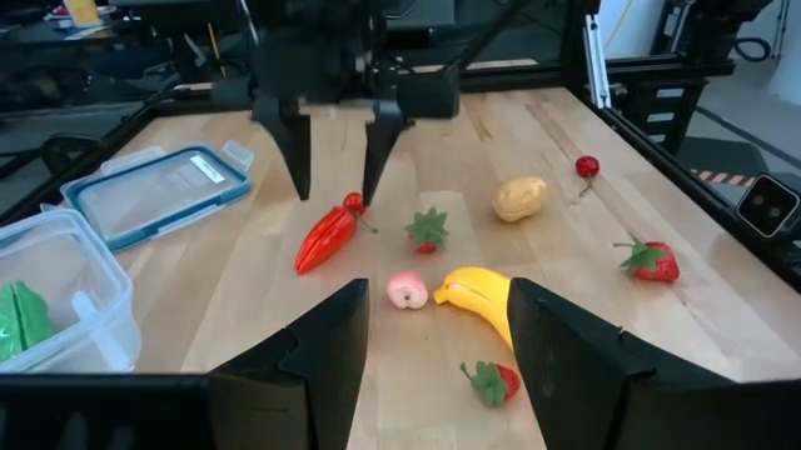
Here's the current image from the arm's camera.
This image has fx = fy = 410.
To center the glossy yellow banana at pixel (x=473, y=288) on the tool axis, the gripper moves 40 mm right and 86 mm down.
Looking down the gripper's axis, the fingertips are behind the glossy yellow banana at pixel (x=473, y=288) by 168 mm.
